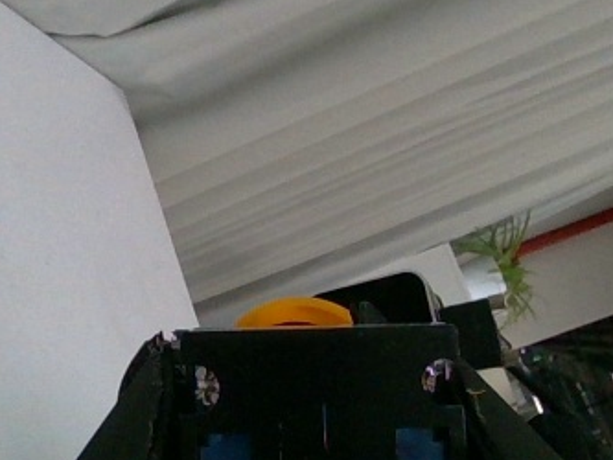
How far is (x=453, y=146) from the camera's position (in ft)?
4.657

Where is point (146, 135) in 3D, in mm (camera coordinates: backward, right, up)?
(-998, -222, 131)

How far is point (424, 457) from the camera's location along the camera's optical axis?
85mm

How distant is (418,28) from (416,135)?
35.2 centimetres

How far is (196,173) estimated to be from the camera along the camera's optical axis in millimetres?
1088

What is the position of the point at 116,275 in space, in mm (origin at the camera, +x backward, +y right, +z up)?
(-723, -190, -45)

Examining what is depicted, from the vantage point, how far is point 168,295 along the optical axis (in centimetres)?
83.6

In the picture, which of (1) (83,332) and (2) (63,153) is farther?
(2) (63,153)

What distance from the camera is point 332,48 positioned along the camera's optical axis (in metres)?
0.961

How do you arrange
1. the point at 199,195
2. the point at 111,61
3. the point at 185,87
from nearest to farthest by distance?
the point at 111,61, the point at 185,87, the point at 199,195

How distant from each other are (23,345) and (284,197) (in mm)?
859

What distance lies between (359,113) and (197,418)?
1.036 meters

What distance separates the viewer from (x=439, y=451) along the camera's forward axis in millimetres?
85

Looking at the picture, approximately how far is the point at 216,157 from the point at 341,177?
1.138 feet

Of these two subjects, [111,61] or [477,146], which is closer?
[111,61]

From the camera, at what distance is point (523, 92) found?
1292mm

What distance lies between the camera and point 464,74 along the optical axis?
108.8 centimetres

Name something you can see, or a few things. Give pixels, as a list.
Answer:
- red overhead pipe [602,219]
